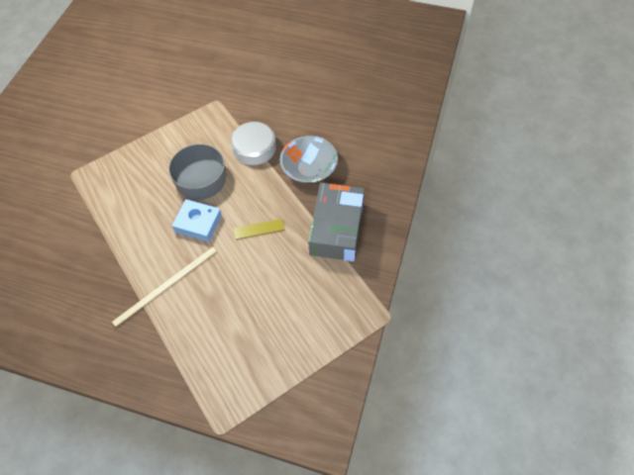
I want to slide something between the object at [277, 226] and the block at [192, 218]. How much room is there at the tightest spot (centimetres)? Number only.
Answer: 3
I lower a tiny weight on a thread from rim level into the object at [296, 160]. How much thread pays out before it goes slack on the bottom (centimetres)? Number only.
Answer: 3
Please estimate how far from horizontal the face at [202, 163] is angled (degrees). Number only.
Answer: 1
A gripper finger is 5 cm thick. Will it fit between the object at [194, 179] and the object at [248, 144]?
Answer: no
